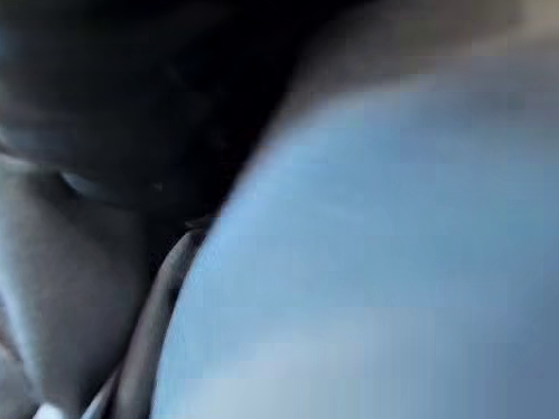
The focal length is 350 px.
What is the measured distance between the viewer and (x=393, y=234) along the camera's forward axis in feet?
0.208

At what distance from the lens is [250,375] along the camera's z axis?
0.065m

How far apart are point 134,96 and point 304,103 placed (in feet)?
0.107

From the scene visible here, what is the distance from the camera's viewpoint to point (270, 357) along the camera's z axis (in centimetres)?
6.4

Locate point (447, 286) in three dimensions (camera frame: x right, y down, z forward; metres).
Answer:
(0.028, 0.013, 0.060)

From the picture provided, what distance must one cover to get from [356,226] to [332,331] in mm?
19

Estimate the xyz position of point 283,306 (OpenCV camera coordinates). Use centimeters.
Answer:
(0.1, 1.9, 6.8)

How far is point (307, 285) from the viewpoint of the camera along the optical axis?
0.067 m

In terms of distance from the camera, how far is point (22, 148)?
7.0 centimetres

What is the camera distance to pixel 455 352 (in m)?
0.056

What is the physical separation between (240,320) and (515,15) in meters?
0.075

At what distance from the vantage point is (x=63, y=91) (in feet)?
0.198

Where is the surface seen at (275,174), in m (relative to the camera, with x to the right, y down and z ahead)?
(-0.001, -0.007, 0.075)

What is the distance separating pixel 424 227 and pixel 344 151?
0.020 m

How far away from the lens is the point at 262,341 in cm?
6.8

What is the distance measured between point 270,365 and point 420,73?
61 millimetres

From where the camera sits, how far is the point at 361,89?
0.073m

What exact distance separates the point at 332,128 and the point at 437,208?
25mm
